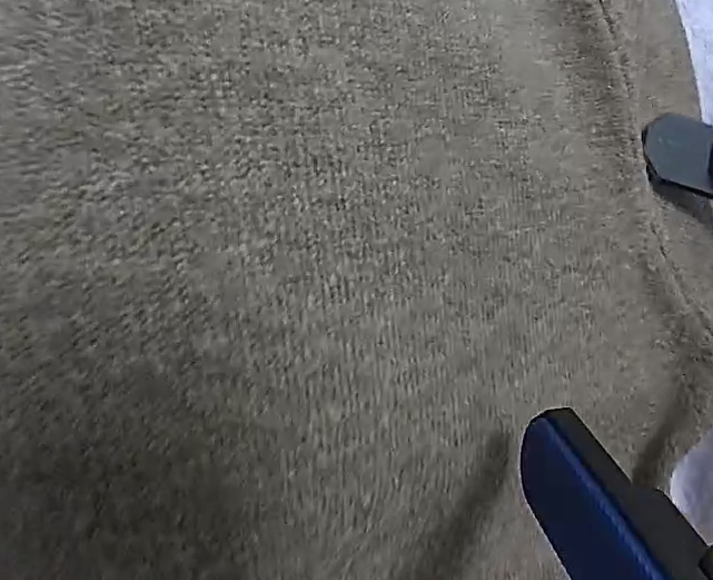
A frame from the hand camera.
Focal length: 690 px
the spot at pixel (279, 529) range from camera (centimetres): 10.7
